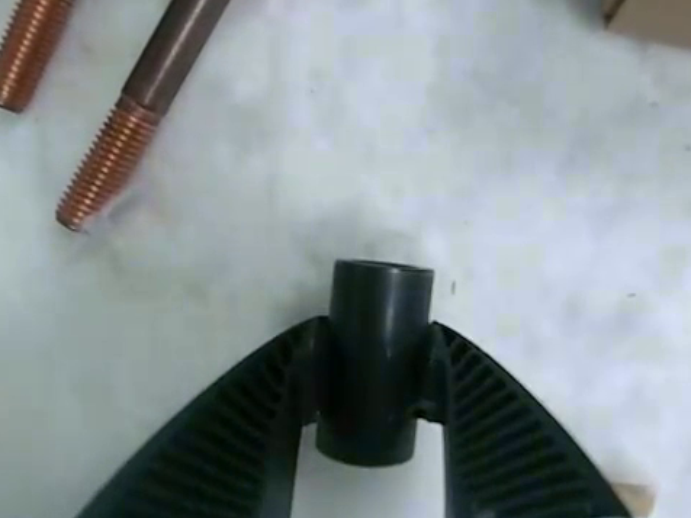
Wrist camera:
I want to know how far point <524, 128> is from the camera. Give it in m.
0.128 m
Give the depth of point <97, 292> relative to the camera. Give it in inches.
5.4 in
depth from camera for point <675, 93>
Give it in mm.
124 mm
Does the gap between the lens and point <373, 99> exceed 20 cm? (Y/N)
N
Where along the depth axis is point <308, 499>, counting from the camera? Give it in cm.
12.9 cm
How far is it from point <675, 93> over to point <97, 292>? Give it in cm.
12.1 cm
